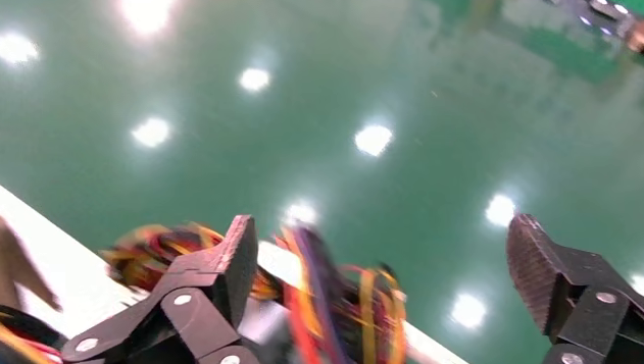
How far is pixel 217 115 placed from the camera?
6.977 ft

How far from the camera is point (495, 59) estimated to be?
3369 mm

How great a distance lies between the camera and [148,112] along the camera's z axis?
2.023m

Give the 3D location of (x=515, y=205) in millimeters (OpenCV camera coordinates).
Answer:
(947, 114, 2108)

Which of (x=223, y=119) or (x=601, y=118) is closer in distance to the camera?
(x=223, y=119)

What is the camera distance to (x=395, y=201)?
1951 millimetres

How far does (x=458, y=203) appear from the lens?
2.036m

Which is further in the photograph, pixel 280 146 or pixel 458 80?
pixel 458 80

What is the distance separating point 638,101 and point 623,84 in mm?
266

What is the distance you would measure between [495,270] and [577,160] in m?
1.208

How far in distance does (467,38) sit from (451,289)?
255.2 cm

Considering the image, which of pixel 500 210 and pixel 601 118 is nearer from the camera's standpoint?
pixel 500 210

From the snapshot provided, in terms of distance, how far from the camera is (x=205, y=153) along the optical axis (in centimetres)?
192.5

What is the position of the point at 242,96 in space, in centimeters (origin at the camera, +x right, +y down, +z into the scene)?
(-39.1, -42.3, 227.5)

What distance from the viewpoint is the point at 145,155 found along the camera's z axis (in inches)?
71.99

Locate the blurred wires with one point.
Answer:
[345,327]

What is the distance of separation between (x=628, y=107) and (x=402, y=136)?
2203 mm

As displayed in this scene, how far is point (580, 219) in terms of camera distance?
2.107 meters
